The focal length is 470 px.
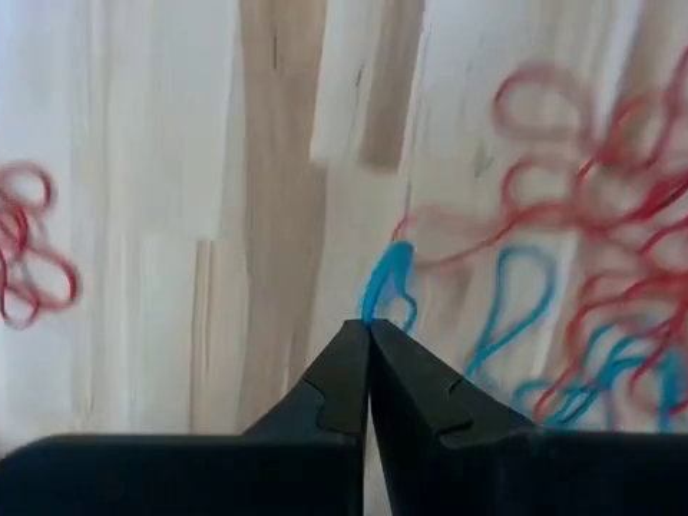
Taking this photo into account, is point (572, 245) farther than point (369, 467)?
No

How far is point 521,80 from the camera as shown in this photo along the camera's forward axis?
207mm

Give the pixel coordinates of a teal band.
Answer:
(386,280)

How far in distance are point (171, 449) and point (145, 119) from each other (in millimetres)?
236

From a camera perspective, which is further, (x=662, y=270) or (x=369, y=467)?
(x=369, y=467)

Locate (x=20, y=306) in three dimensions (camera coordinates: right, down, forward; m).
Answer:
(-0.194, 0.029, 0.269)

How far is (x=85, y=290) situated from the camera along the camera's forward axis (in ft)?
0.857

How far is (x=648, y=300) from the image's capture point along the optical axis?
0.715 feet

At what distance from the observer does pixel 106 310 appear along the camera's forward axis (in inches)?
10.31

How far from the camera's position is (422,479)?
6.6 centimetres

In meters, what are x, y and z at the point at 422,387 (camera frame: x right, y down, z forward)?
(0.012, 0.020, 0.071)

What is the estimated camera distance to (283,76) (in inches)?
8.69

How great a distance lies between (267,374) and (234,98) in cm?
14.7

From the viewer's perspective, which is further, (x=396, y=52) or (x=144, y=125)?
(x=144, y=125)

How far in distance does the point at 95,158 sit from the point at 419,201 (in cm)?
17.2

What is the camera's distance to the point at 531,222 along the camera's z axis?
21.9 cm

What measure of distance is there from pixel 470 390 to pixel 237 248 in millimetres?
189

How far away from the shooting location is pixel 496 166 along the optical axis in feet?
0.708
